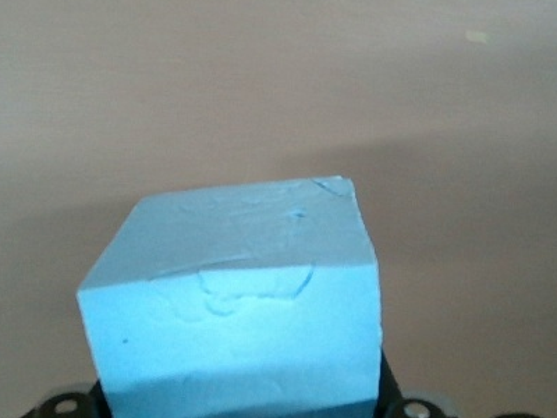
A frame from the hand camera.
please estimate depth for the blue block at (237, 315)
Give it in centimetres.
11.2 cm.
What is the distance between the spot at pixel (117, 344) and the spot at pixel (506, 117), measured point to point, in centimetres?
22.6 cm.
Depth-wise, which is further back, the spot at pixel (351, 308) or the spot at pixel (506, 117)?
The spot at pixel (506, 117).
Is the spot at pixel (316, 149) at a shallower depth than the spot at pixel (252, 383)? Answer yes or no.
No.
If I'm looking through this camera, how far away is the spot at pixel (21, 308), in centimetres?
26.7 cm.
